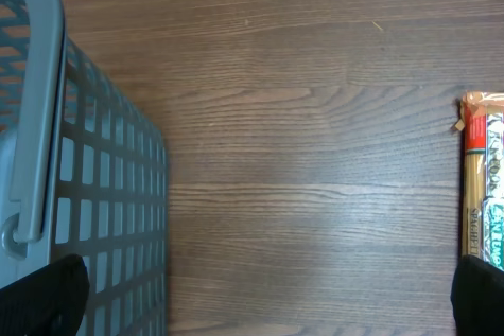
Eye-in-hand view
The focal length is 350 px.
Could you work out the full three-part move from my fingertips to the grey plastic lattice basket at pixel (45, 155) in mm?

101 mm to the left / 1 mm up / 71 mm forward

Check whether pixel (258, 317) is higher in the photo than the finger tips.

no

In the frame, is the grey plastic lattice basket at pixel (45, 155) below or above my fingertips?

above

